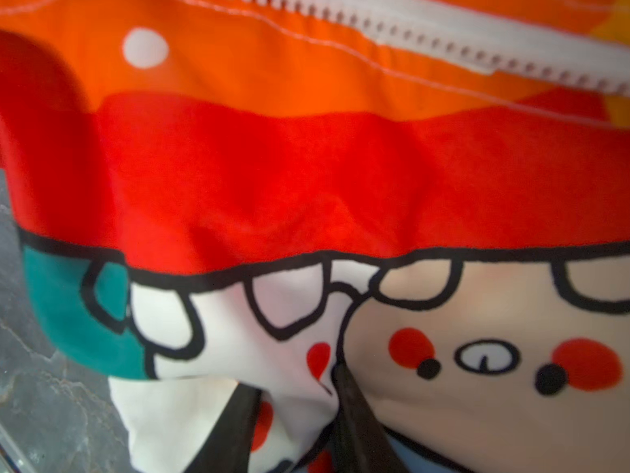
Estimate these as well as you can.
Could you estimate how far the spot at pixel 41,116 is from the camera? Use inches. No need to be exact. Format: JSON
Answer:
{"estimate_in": 2}
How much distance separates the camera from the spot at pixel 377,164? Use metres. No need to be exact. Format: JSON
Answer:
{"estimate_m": 0.07}
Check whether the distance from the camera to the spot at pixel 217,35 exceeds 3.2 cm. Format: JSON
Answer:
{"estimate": true}
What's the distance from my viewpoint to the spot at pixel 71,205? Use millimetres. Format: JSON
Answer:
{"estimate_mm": 63}
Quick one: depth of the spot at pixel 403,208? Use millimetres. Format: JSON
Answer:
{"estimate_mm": 70}
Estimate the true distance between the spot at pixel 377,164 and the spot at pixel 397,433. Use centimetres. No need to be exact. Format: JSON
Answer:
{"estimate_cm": 8}
